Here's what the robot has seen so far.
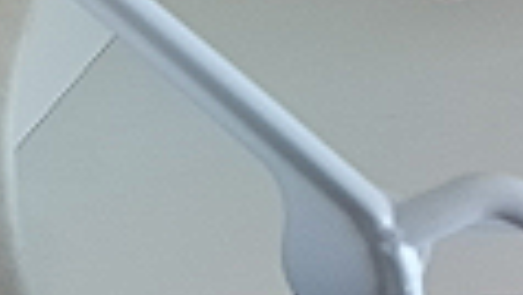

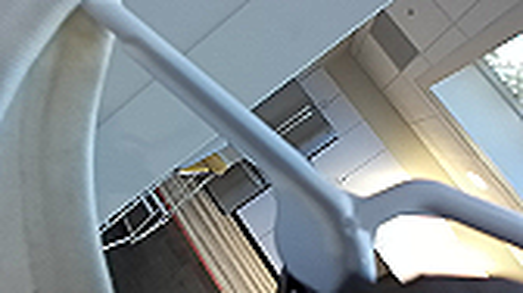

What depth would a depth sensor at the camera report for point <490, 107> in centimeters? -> about 289.6 centimeters
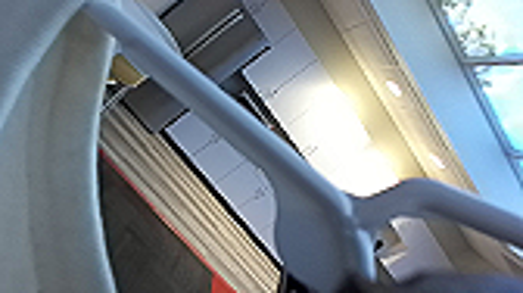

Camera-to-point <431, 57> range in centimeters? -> about 301.1 centimeters
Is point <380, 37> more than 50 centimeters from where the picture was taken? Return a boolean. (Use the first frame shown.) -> false
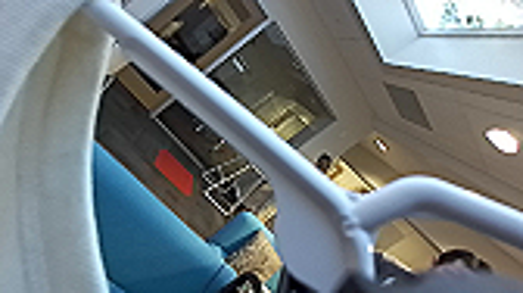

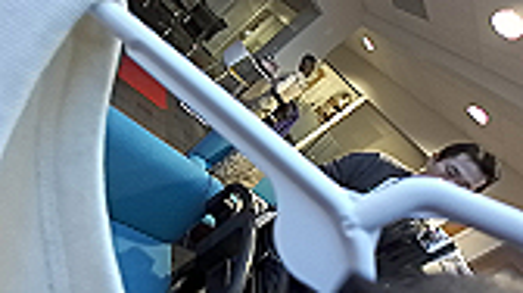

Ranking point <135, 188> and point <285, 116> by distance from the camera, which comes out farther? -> point <285, 116>
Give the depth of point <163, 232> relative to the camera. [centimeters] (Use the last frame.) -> about 108.4 centimeters
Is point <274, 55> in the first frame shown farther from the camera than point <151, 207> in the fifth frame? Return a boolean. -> false
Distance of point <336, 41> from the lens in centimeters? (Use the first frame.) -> about 35.2 centimeters
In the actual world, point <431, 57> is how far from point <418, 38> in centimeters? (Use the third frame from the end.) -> about 25.0 centimeters
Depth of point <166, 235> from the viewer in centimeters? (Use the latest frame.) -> about 109.5 centimeters
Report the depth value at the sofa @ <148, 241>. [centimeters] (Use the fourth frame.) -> about 108.9 centimeters
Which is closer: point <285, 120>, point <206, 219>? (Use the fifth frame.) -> point <206, 219>
